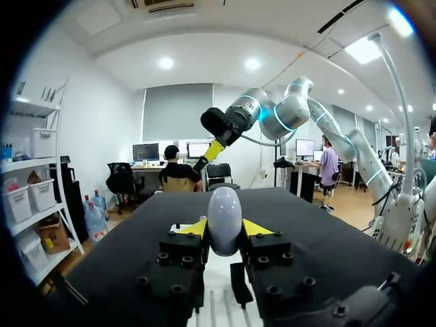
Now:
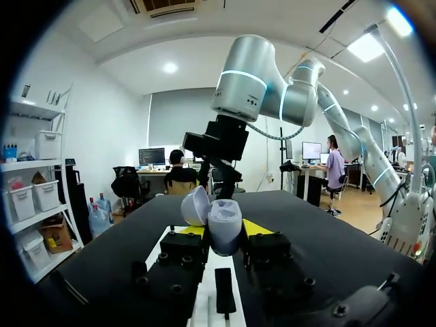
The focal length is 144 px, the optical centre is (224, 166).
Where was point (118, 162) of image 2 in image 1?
[112, 158]
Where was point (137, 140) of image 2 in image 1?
[131, 136]
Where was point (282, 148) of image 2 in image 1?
[276, 145]
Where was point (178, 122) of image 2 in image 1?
[173, 117]
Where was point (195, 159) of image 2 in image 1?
[189, 154]
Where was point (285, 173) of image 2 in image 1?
[278, 169]
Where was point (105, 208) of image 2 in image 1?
[101, 205]
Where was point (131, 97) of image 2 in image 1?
[126, 92]
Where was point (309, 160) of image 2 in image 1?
[303, 157]
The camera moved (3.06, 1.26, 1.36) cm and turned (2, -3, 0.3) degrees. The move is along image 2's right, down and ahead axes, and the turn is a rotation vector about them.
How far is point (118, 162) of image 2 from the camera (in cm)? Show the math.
In image 1: (112, 158)
Lens distortion: too large to triangulate
Estimated depth ≈ 212.1 cm
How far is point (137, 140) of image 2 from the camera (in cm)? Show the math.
In image 1: (131, 136)
Lens distortion: too large to triangulate
Estimated depth ≈ 276.5 cm
